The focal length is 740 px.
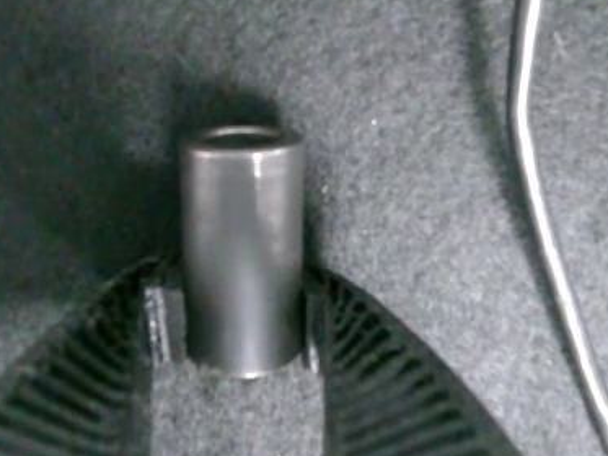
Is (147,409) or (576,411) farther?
(576,411)

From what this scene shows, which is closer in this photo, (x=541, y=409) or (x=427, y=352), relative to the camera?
(x=427, y=352)

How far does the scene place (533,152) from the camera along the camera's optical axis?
0.126 metres

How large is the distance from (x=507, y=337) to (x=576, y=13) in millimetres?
56

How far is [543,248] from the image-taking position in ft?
0.430

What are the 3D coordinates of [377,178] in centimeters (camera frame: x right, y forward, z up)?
(1.2, 12.5, 0.8)

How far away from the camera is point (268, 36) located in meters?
0.118

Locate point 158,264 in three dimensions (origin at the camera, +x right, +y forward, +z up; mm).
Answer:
(-24, 121, -6)

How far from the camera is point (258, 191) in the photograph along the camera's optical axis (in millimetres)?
106

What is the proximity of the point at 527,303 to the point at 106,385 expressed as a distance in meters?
0.075

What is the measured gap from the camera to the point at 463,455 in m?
0.088

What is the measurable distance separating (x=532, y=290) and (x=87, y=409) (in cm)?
7.9

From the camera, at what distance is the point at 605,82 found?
0.408 feet

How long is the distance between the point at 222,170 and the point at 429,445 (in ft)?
0.147

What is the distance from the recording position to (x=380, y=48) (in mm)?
120

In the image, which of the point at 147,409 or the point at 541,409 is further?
the point at 541,409

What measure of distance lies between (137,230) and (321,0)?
4.9 centimetres

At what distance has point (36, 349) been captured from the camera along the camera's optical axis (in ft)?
0.316

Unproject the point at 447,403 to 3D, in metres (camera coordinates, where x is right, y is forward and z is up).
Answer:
(0.017, 0.094, -0.021)

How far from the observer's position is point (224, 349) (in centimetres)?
11.3
